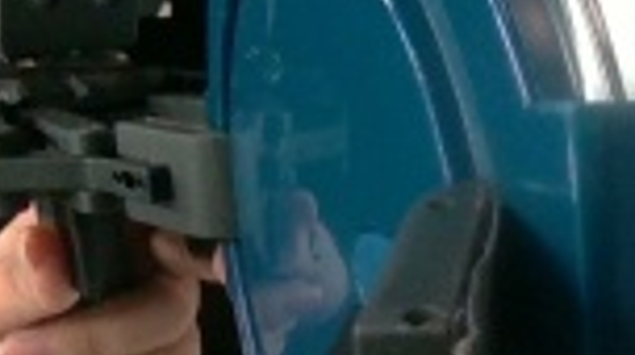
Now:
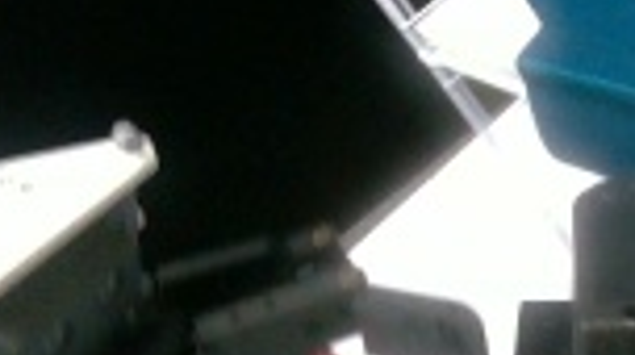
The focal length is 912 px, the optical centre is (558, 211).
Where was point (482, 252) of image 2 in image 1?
hidden
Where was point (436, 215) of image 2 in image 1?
hidden
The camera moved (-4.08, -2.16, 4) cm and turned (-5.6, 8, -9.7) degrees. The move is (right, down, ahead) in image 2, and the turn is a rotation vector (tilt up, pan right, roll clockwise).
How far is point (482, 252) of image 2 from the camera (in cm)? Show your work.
In image 1: hidden, so can't triangulate
Depth by eye ≈ 52.0 cm
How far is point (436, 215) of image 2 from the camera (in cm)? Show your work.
In image 1: hidden, so can't triangulate
Depth by eye ≈ 56.3 cm
